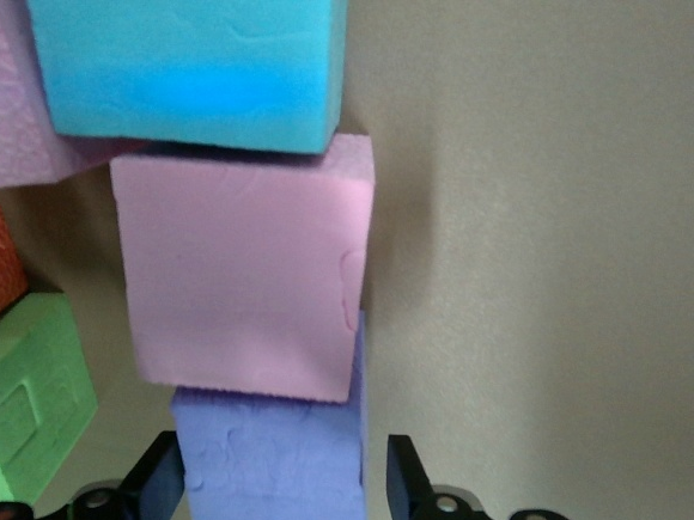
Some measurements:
Lining up with the purple block near column 269, row 503 — what's the left/right and up/down move for the gripper? Answer in a sentence.
Answer: 0.4 cm left and 0.5 cm down should do it.
Which way, and how far, should the hand shift sideways to be centered on the light blue block near column 186, row 65? Tell me briefly.
Answer: Estimate: 1.5 cm left.
How long is a straight line from the fingertips to the pink block near column 247, row 280? Tell me briefly.
Answer: Estimated at 8.3 cm.
